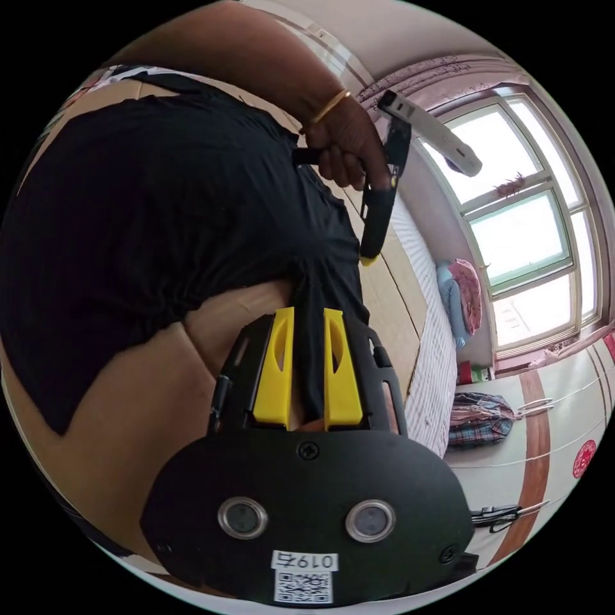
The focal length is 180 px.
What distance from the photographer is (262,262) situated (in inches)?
9.05

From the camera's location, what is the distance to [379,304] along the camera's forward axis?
17.84 inches

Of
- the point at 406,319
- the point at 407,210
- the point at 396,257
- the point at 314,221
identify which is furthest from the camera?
the point at 407,210

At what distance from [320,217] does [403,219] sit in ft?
3.869

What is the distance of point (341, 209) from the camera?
17.45 inches

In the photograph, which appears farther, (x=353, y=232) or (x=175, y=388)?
(x=353, y=232)

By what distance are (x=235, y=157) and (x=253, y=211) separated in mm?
148

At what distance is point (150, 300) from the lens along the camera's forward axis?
0.127 meters

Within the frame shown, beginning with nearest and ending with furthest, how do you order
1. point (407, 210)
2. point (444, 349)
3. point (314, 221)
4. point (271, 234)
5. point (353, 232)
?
point (271, 234) → point (314, 221) → point (353, 232) → point (444, 349) → point (407, 210)

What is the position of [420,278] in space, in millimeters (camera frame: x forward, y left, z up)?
(952, -673, 198)

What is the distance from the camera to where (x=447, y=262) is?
5.282 feet

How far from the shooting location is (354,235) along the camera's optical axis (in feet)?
1.439

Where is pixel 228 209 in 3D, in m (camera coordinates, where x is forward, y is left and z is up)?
(0.223, 0.118, 0.149)

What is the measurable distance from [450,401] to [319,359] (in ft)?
4.351

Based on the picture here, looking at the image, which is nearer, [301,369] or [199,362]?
[199,362]

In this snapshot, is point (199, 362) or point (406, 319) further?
point (406, 319)

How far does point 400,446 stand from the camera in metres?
0.044

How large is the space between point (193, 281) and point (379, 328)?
0.398 metres

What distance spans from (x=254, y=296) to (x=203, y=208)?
145 millimetres

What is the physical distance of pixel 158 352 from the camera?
13.8 cm

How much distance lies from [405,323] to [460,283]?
52.31 inches

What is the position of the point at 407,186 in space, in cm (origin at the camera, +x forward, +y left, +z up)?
(159.6, -113.4, 144.0)

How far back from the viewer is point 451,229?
5.092 ft
